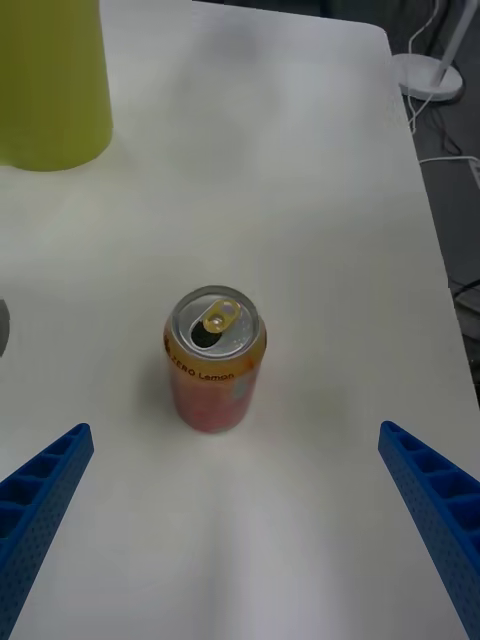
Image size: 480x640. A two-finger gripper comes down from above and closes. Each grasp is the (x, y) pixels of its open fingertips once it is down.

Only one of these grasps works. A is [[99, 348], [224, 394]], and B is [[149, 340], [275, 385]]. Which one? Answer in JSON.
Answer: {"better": "B", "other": "finger_hits_object"}

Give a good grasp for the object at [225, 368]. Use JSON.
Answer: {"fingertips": [[149, 348], [278, 353]]}

